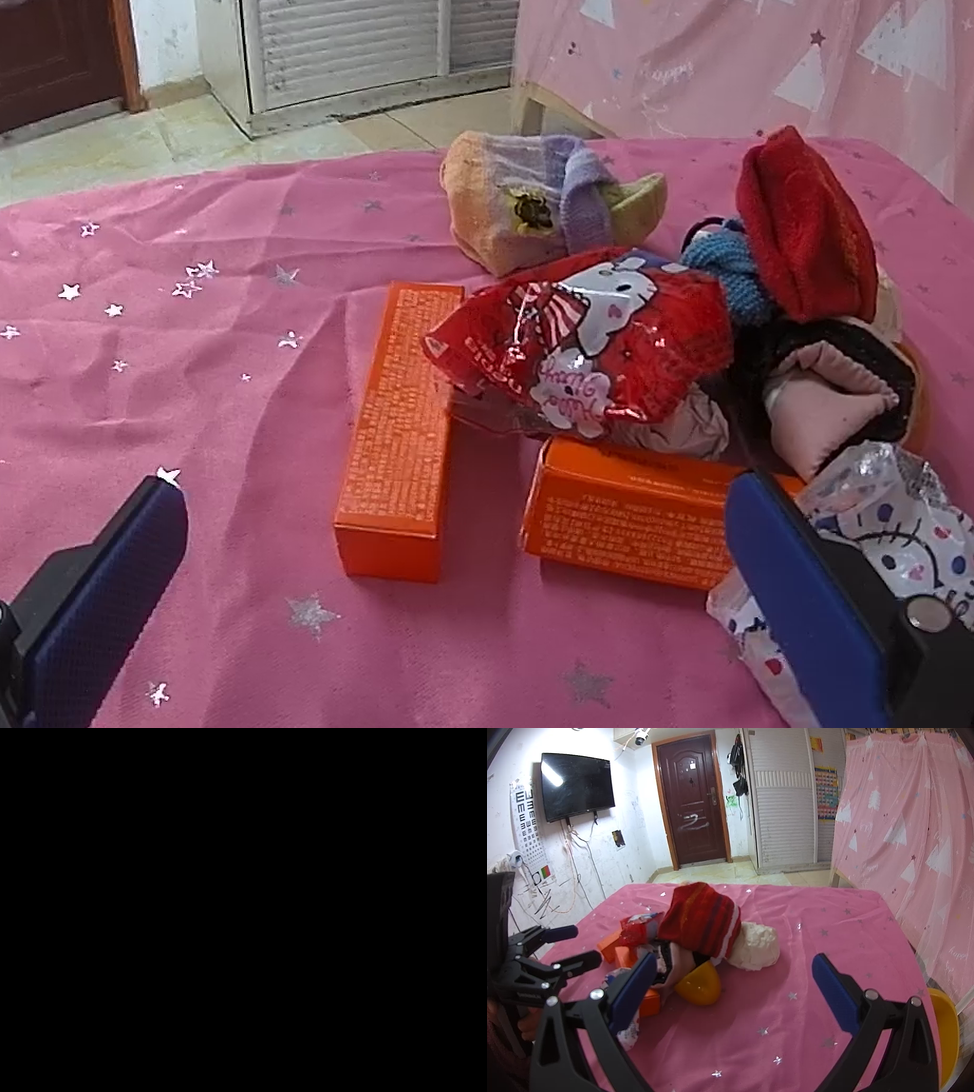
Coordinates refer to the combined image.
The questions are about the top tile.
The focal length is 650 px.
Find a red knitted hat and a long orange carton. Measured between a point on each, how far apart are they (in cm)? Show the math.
Red knitted hat: pixel (807, 233), depth ≈ 15.7 cm
Long orange carton: pixel (399, 422), depth ≈ 16.1 cm
Difference in the image plane ≈ 12.0 cm
Depth difference = 16.1 - 15.7 = 0.4 cm
Distance = sqrt(difference in the image plane^2 + depth difference^2) = sqrt(12.0^2 + 0.4^2) = 12.0 cm
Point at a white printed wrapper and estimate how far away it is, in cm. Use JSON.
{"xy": [922, 548], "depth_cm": 10.2}
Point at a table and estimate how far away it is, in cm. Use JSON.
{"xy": [194, 382], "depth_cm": 20.0}
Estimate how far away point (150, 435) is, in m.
0.181
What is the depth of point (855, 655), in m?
0.059
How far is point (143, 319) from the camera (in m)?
0.223
